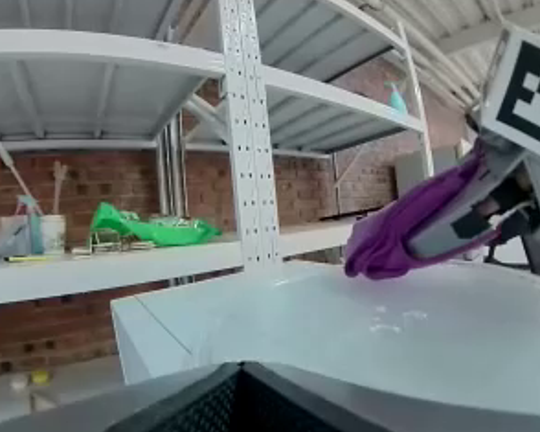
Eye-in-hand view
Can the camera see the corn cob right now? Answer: No.
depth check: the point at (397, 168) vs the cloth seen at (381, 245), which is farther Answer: The point at (397, 168) sits farther back.
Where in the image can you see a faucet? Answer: I don't see a faucet.
